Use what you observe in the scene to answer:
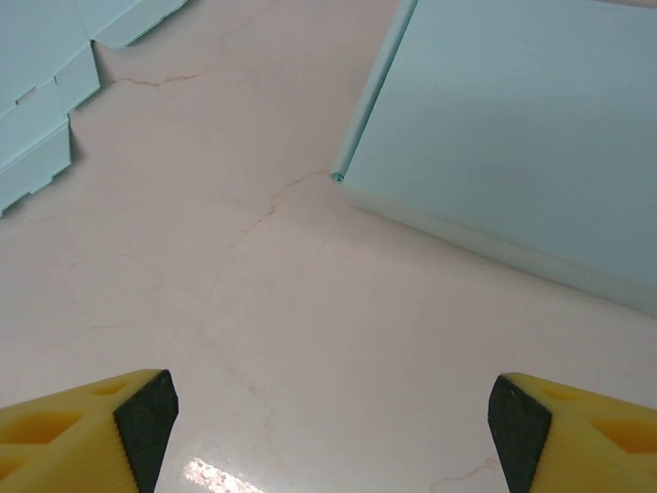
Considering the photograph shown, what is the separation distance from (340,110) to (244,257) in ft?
0.323

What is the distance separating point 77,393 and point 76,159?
0.821ft

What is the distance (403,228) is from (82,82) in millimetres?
252

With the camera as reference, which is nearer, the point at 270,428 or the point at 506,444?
the point at 506,444

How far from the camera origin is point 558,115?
6.06 inches

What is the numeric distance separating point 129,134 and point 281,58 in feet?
0.372

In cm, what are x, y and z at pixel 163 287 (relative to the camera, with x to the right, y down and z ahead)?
(-9.7, 2.4, 24.0)

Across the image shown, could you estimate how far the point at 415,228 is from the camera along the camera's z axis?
201 mm

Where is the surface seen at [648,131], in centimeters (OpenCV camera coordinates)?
(11.6, -4.1, 14.5)

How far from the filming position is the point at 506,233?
15.3 cm

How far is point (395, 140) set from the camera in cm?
17.1

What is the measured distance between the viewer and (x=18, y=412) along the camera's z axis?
0.230ft

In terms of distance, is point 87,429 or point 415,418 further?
point 415,418

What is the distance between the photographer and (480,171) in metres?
0.159

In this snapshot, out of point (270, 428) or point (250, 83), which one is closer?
point (270, 428)

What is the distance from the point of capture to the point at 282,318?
0.216 meters

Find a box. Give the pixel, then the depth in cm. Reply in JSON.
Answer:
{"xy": [513, 123], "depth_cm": 15.8}

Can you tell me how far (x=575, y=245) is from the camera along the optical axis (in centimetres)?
14.6
